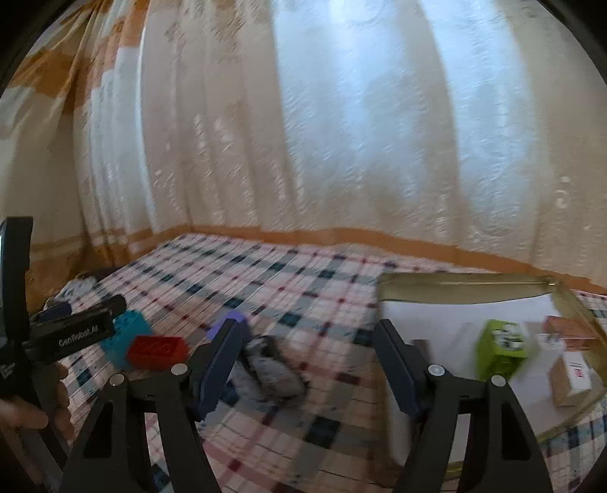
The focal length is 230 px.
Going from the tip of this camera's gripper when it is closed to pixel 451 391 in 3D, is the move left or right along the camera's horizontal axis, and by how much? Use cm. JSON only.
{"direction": "right", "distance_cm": 4.3}

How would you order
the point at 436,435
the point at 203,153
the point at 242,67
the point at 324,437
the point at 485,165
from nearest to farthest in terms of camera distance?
the point at 436,435, the point at 324,437, the point at 485,165, the point at 242,67, the point at 203,153

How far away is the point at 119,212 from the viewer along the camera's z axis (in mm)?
655

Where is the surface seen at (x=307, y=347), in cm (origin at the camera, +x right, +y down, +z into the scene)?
(0.1, 8.4, 21.8)

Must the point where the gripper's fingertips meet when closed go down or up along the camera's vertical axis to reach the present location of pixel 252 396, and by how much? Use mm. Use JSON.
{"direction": "down", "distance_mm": 65}

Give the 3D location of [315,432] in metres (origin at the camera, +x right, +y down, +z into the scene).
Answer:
(0.007, 0.124, 0.137)

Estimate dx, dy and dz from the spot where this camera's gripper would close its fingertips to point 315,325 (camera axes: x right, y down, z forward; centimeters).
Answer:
(0.9, 3.2, 11.7)

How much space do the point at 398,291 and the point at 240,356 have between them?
0.175 m

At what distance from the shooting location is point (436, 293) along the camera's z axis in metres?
0.236

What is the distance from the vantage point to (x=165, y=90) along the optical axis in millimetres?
373

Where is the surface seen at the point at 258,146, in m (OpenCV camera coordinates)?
(-0.083, -0.200, 0.366)

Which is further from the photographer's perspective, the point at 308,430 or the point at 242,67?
the point at 242,67

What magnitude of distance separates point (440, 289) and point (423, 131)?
0.210m

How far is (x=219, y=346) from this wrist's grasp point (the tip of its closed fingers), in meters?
0.060

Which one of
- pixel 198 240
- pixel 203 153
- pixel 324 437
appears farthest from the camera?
pixel 198 240

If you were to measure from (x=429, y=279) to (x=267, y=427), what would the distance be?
0.217 metres

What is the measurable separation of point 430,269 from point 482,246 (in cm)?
10.2

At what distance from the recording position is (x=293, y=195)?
1.288ft

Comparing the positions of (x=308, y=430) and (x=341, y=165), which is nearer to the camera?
(x=308, y=430)

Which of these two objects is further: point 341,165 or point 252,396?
point 341,165

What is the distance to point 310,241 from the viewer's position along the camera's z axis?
42.3 cm

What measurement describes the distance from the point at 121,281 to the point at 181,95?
16.74 inches

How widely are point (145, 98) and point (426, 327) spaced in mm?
736

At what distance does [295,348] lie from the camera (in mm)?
217

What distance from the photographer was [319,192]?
0.380 metres

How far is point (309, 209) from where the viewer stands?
15.50 inches

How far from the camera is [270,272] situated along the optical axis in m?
0.359
